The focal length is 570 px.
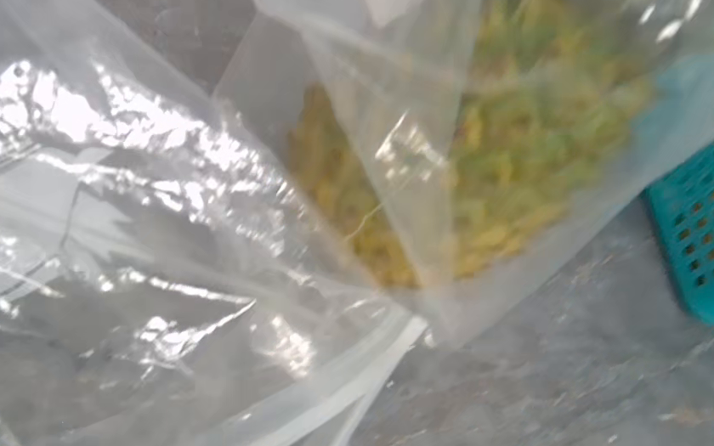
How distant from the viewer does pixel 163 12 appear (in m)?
0.304

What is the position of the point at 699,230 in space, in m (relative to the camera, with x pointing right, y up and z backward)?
(0.207, -0.007, -0.408)

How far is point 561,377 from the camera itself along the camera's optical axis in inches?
13.03

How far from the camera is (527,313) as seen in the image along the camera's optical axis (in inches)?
13.35

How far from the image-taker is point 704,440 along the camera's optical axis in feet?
1.201

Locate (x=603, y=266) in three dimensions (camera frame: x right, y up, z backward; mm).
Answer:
(150, -28, -397)

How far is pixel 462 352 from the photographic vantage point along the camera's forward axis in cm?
30.1

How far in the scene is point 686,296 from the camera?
0.414 meters

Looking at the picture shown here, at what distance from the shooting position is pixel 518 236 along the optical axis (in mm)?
237

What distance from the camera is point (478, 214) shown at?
8.56 inches

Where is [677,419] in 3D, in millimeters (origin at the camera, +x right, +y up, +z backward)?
(179, -108, -364)

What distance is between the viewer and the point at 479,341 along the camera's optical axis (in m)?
0.311
